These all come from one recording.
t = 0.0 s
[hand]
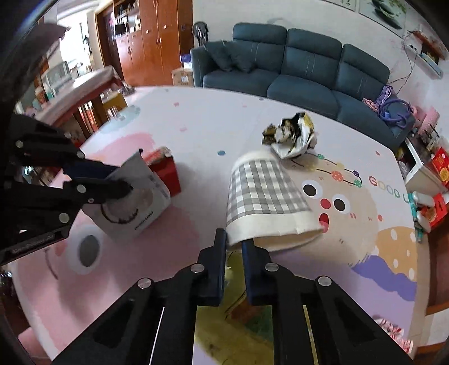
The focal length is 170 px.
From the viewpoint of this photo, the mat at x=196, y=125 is 302 mm away.
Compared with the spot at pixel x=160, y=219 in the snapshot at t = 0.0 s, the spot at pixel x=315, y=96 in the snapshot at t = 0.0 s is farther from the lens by 1144 mm.
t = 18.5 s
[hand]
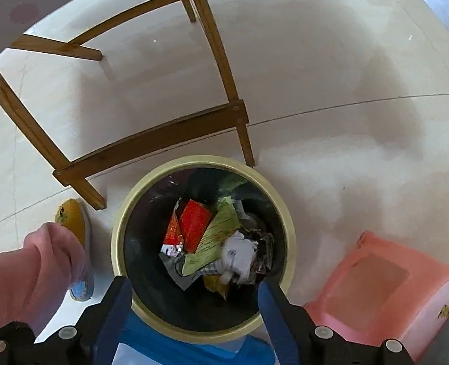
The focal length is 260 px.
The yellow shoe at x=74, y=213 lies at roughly 673 mm from the camera.
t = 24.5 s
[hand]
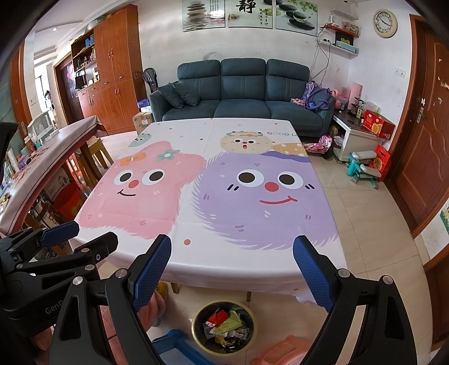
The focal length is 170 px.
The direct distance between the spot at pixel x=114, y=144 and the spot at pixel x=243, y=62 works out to 2549 mm.
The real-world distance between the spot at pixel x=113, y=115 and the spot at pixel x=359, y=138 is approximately 4186 mm.
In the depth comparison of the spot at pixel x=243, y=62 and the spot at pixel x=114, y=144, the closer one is the spot at pixel x=243, y=62.
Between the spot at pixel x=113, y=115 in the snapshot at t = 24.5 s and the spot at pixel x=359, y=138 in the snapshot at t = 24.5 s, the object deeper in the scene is the spot at pixel x=113, y=115 in the snapshot at t = 24.5 s.
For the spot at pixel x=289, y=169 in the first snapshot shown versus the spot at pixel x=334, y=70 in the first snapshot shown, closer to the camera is the spot at pixel x=289, y=169 in the first snapshot shown.
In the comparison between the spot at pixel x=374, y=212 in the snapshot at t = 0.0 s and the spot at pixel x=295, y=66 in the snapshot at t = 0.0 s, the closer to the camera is the spot at pixel x=374, y=212 in the snapshot at t = 0.0 s.
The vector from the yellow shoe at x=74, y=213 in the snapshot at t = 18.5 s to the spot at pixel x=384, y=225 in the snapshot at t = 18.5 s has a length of 929 mm.
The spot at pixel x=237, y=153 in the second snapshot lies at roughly 717 mm from the camera.
